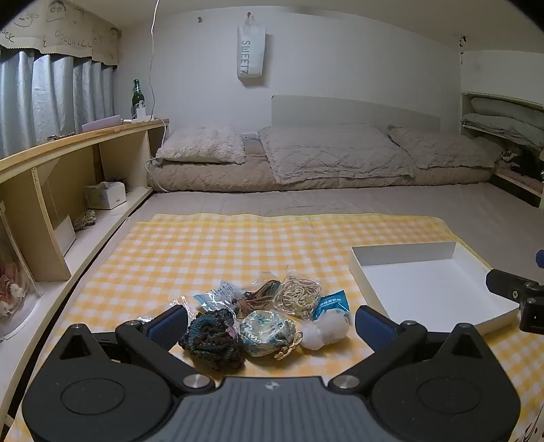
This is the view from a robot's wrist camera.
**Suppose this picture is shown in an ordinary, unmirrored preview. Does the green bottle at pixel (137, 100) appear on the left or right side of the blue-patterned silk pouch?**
left

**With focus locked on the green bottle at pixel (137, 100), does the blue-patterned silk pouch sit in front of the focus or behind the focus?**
in front of the focus

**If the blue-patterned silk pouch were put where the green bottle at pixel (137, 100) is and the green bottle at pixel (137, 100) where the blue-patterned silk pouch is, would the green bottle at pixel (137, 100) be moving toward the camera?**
yes

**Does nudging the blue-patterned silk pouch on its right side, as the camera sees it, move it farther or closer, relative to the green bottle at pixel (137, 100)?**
closer

